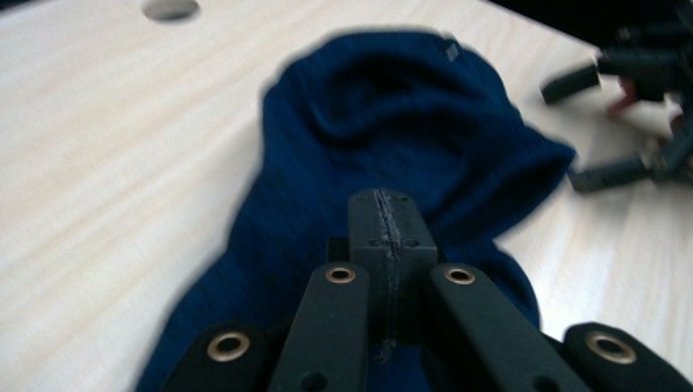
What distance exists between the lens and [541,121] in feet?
0.967

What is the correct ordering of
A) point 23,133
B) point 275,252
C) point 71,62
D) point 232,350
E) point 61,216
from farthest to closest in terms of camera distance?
1. point 71,62
2. point 23,133
3. point 61,216
4. point 275,252
5. point 232,350

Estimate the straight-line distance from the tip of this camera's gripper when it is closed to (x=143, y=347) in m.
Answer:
0.137

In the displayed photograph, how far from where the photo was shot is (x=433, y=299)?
7.0cm

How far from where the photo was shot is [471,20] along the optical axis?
1.217 ft

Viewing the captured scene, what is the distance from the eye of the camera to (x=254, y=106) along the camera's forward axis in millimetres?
266

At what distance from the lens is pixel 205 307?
0.566ft

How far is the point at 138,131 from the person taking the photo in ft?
0.796

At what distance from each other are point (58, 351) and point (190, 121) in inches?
6.12

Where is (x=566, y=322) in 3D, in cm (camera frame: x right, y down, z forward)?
(12.3, 7.1, 19.8)

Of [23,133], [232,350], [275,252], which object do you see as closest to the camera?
[232,350]

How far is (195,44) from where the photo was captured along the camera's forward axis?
0.302 m

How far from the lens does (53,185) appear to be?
0.212m

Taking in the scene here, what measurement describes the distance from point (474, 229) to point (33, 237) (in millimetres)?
242

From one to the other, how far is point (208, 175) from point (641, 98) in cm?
33.2

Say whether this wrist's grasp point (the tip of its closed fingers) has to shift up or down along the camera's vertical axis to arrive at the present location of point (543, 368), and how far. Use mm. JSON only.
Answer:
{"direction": "down", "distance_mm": 16}

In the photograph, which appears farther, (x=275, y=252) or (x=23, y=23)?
(x=23, y=23)

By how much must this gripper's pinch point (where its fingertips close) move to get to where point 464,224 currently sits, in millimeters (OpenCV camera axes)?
(54, 8, 78)

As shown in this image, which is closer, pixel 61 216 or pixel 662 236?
pixel 61 216

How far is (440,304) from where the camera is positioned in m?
0.067

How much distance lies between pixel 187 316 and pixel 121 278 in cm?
4.6

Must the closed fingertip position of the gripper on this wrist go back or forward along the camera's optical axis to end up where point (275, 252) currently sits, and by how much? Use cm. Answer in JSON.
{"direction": "forward", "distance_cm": 6.6}

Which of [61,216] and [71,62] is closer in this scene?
[61,216]

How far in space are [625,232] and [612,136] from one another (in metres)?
0.098

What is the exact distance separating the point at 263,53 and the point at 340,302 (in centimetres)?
28.8

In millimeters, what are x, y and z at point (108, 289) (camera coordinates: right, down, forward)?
(-123, 48, 182)

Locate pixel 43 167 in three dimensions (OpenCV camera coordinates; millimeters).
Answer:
(-189, -18, 219)
